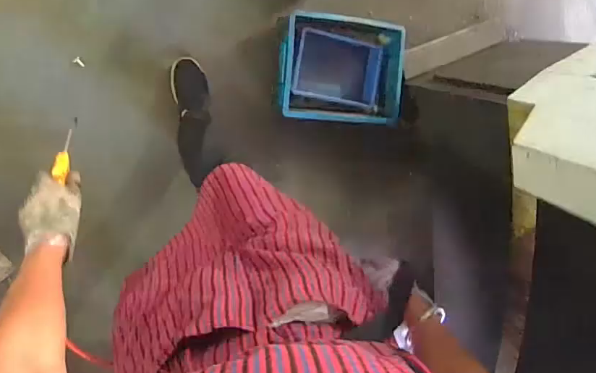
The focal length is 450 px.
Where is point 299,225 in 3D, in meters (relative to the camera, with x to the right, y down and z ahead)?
(0.003, 0.053, 0.619)

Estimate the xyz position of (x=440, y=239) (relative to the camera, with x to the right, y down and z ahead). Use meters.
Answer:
(0.415, 0.159, 1.235)

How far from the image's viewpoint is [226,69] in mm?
1143

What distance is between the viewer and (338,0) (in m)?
1.243

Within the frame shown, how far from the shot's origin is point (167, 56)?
1.082m

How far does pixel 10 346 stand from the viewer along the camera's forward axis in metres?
0.314

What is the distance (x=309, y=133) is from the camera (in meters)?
1.211

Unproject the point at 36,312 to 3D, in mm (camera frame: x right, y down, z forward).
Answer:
(-233, 129, 361)

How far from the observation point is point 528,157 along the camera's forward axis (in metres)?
0.479

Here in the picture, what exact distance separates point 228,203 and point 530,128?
18.33 inches

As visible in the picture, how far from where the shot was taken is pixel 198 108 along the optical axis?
1.117 meters

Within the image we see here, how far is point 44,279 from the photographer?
0.406 m

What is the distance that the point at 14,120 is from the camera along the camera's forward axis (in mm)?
993
